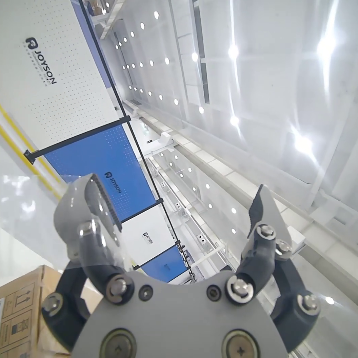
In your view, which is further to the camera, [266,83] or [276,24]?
[266,83]

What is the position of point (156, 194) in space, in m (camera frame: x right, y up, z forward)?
(-0.367, -0.249, 2.699)

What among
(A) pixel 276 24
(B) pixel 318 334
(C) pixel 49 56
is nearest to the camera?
(C) pixel 49 56

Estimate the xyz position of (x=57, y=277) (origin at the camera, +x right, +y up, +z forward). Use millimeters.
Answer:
(-195, -157, 251)

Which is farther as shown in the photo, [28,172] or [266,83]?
[266,83]

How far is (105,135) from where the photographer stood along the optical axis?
1.95 m

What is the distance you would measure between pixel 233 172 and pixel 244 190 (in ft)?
3.74

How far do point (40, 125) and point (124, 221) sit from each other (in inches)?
66.90

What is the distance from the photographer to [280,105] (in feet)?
15.85

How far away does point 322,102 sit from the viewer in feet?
12.60

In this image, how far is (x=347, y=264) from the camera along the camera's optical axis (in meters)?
4.50

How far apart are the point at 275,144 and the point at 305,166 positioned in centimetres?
120.7

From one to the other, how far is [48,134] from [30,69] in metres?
0.61

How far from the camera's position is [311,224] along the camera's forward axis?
5.67 m

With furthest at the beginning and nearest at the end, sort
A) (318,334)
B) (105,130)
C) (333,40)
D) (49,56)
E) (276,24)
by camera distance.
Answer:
(318,334)
(276,24)
(333,40)
(105,130)
(49,56)

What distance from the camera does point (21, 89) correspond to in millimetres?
1442

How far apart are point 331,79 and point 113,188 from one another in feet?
17.07

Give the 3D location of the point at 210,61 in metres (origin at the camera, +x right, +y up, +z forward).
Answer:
(1.177, 4.438, 5.963)

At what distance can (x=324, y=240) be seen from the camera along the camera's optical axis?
517.8 cm

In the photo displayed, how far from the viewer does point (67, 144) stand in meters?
1.83

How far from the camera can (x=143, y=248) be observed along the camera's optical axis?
10.183 feet

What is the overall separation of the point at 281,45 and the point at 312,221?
19.131 ft

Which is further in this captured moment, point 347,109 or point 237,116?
point 237,116
